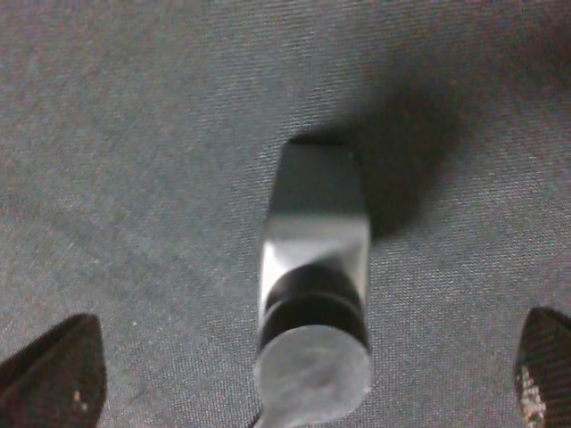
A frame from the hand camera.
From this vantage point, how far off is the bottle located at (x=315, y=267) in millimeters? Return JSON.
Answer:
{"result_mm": 166}
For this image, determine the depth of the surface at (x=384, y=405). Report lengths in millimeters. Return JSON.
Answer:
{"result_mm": 313}
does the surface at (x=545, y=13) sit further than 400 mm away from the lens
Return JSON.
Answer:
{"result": false}
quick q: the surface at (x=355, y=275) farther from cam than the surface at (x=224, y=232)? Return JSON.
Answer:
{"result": false}
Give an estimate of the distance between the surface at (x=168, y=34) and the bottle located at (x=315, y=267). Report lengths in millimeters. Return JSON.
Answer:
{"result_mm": 139}
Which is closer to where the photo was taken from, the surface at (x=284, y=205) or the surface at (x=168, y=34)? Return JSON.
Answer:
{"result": "surface at (x=284, y=205)"}
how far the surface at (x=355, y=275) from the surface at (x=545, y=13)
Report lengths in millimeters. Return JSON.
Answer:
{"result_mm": 151}
